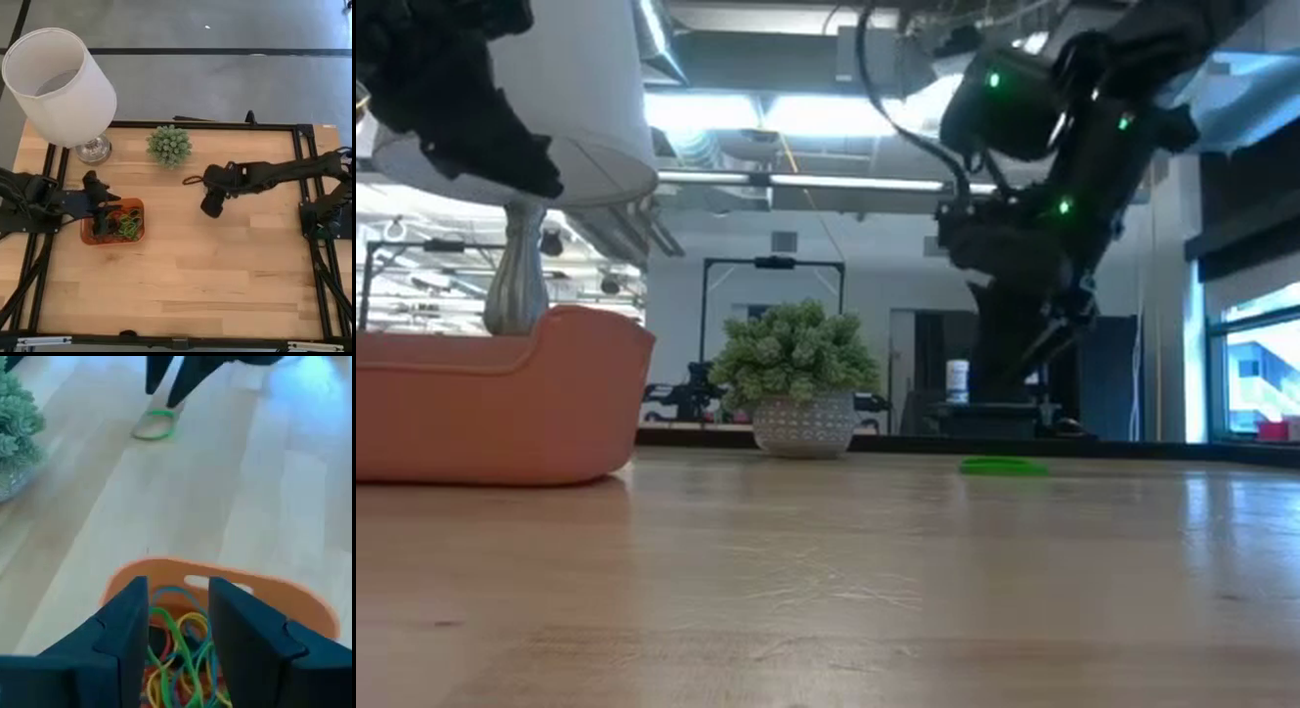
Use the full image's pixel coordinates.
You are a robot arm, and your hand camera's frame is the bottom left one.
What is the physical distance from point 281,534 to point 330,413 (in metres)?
0.23

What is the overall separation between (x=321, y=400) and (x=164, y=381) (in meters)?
0.22

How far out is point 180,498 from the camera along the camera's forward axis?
0.35 metres

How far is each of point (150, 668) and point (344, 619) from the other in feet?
0.56

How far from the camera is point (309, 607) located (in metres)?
0.21

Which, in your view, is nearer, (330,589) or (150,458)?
(330,589)

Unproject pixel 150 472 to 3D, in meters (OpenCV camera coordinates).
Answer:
(-0.030, -0.068, 0.366)

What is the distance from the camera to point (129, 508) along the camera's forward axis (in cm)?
33.4

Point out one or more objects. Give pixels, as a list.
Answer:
- green band (156, 424)

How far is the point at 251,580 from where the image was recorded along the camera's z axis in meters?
0.21

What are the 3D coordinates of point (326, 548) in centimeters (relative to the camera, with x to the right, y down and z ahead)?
(14.5, 1.6, 32.4)

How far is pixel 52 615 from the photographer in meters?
0.26

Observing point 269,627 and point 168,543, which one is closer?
point 269,627

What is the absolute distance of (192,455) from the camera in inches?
15.26

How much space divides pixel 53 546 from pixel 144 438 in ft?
0.60

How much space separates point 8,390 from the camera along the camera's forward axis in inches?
10.72

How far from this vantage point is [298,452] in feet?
1.32

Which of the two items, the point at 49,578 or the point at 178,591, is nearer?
the point at 178,591
